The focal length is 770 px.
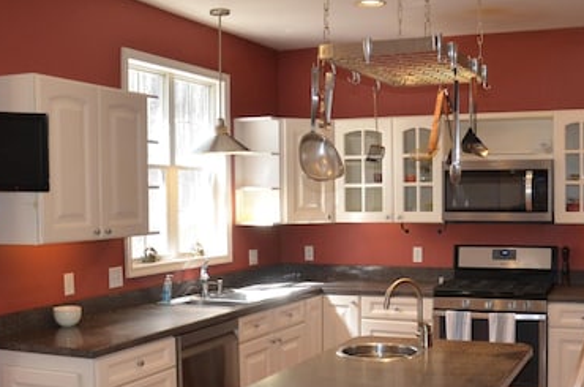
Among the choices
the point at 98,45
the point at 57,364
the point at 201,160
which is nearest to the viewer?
the point at 57,364

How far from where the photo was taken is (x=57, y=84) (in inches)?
138

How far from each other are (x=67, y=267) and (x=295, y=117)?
244 cm

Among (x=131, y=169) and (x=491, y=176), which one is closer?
(x=131, y=169)

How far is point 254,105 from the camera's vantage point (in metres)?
5.71

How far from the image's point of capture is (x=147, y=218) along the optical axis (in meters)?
4.06

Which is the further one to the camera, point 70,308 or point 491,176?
point 491,176

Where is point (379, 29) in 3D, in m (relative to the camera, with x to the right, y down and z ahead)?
(0.59, -1.10, 5.19)

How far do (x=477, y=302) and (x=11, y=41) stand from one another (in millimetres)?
2948

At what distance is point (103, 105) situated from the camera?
3745 mm

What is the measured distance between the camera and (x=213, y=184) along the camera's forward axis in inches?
208

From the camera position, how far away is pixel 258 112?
5.74m

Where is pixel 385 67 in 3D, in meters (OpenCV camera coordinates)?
(0.29, -0.39, 2.42)

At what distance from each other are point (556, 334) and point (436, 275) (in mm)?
1129

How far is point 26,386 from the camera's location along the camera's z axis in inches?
135

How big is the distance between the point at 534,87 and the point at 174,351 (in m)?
3.05

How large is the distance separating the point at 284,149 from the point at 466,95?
1.30 metres

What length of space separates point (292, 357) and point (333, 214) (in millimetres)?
1145

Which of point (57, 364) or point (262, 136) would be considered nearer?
point (57, 364)

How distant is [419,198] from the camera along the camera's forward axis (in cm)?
525

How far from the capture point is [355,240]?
5.82 metres

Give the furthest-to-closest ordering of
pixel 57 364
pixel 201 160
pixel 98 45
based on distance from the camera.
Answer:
pixel 201 160 > pixel 98 45 > pixel 57 364

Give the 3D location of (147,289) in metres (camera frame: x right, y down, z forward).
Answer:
(-0.83, 0.56, 4.52)
